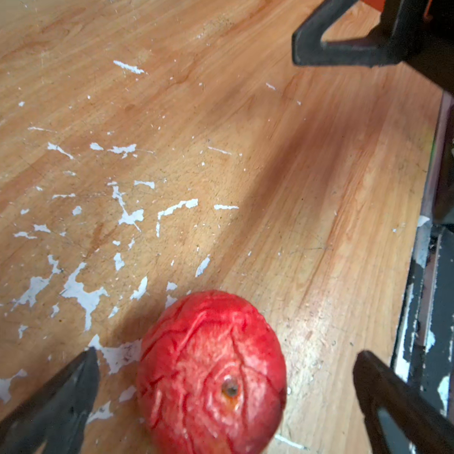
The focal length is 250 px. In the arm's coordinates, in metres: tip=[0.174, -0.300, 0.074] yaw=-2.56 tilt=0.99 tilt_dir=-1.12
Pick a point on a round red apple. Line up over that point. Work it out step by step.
Round red apple: pixel (212, 374)
Going straight down, the gripper lands at: (228, 363)
Error right in the picture ≈ -0.006 m
Error up in the picture ≈ -0.003 m
Picture right, in the arm's axes = (cos(yaw), sin(yaw)) = (cos(-2.56), sin(-2.56)) = (-0.836, -0.549)
Picture up, in the arm's axes = (-sin(yaw), cos(yaw)) = (0.549, -0.836)
Move = error right * picture right + error up * picture up = -0.006 * (-0.836, -0.549) + (-0.003) * (0.549, -0.836) = (0.003, 0.006) m
Target = tip + move = (0.174, -0.300) + (0.003, 0.006) = (0.177, -0.294) m
Length of the move = sqrt(0.003^2 + 0.006^2) = 0.007 m
Lined up before the move (within 0.02 m)? 0.007 < 0.02, so yes
